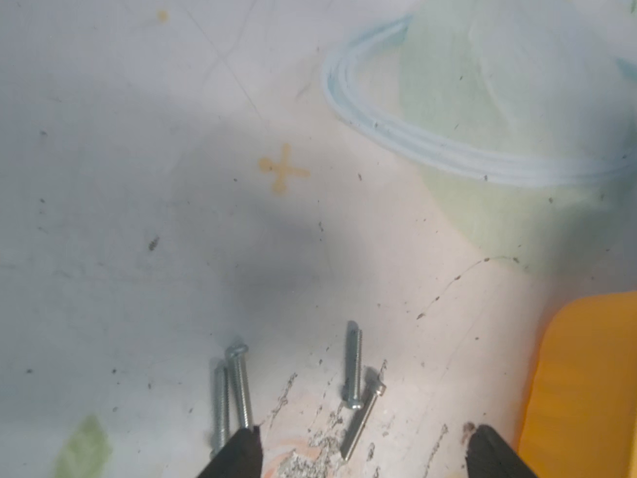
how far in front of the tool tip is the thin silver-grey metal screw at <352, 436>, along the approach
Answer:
Around 35 mm forward.
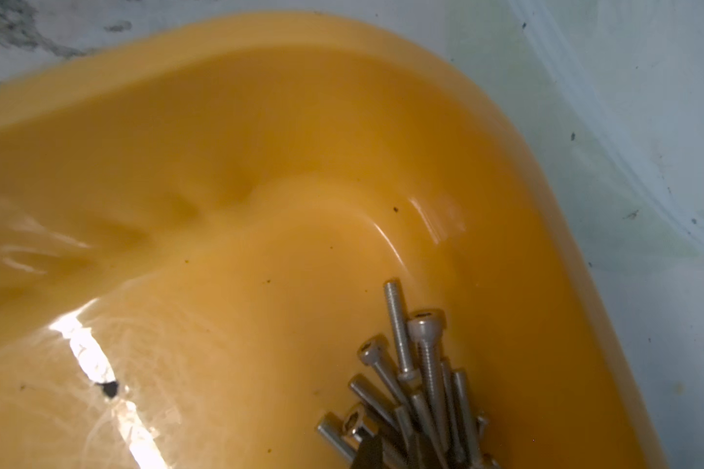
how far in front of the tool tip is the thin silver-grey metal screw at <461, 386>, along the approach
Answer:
Around 29 mm forward.
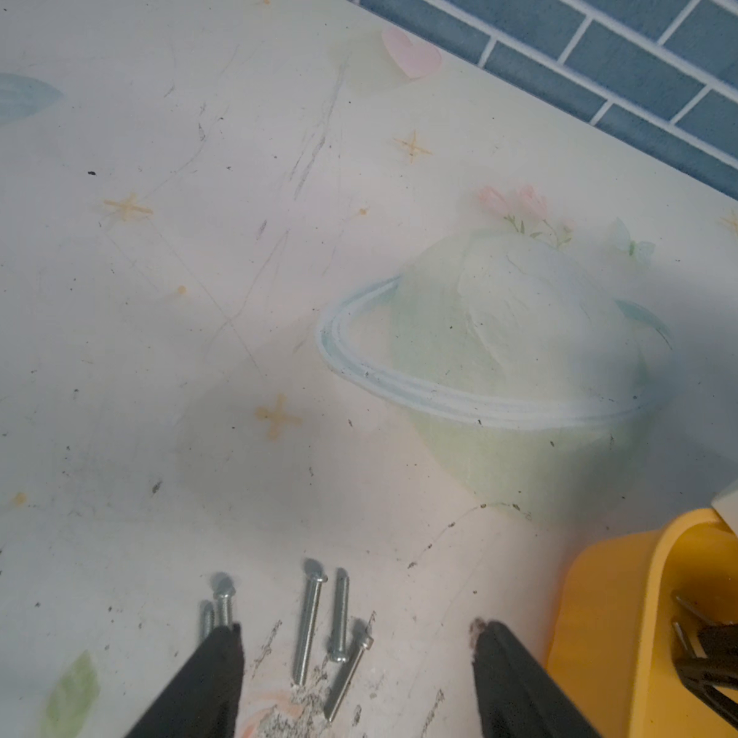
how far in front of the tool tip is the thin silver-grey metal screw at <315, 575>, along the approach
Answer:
Around 74 mm forward.
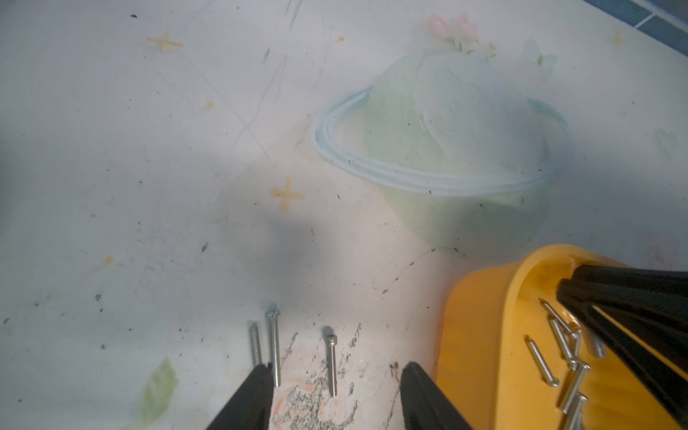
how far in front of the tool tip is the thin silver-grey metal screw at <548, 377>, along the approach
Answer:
Around 58 mm forward.
